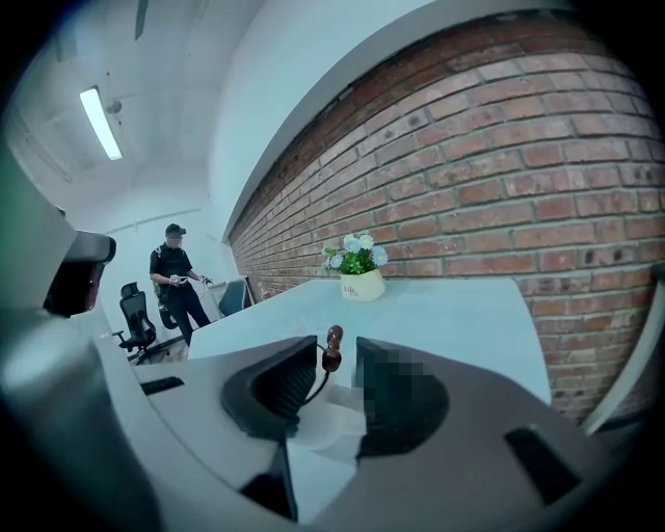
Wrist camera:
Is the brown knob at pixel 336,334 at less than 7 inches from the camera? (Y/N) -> Y.
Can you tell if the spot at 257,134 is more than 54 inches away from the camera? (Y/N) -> N.
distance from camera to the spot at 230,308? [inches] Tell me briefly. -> It's about 39 inches away.
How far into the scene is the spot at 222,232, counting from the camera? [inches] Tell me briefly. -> 76 inches or so.
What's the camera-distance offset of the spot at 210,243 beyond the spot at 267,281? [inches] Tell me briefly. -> Roughly 40 inches farther from the camera.
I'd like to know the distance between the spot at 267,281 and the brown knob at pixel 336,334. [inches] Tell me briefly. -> Roughly 57 inches.
